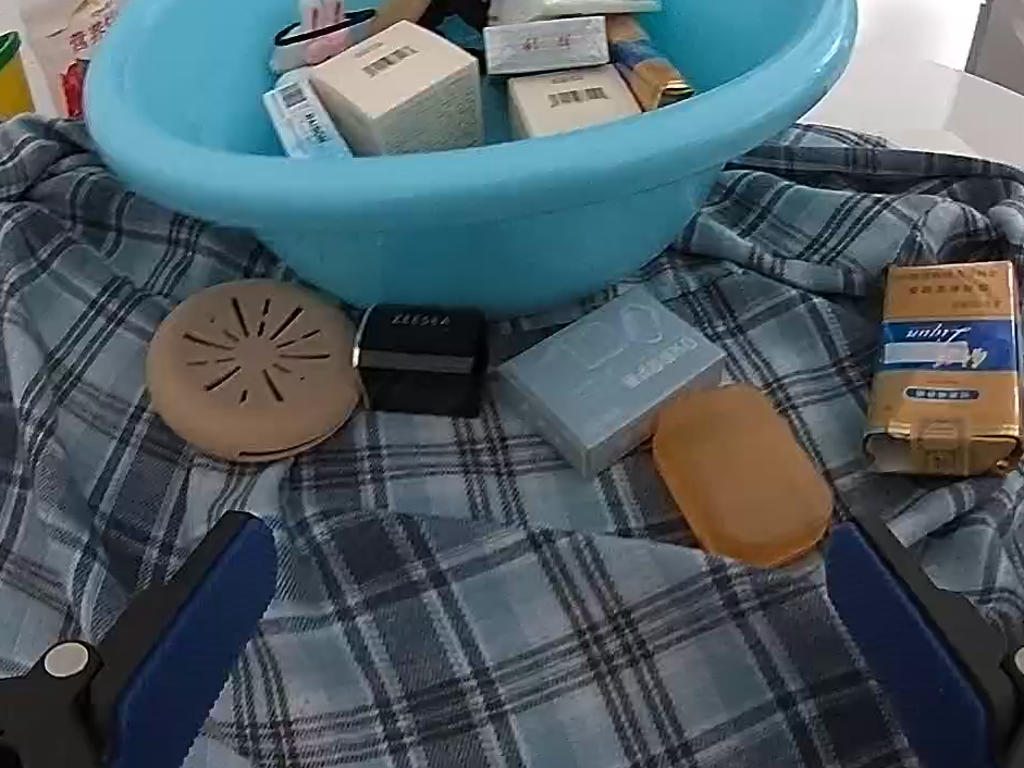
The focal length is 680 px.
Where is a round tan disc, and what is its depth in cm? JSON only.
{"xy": [255, 369], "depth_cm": 21.3}
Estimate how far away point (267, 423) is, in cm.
20.4
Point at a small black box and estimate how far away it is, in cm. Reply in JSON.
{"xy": [423, 358], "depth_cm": 21.8}
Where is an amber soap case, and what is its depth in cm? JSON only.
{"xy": [741, 478], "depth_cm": 18.3}
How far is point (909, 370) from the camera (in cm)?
20.1
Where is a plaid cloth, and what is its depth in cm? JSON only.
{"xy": [532, 733], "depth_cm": 14.7}
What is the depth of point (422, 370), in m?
0.22
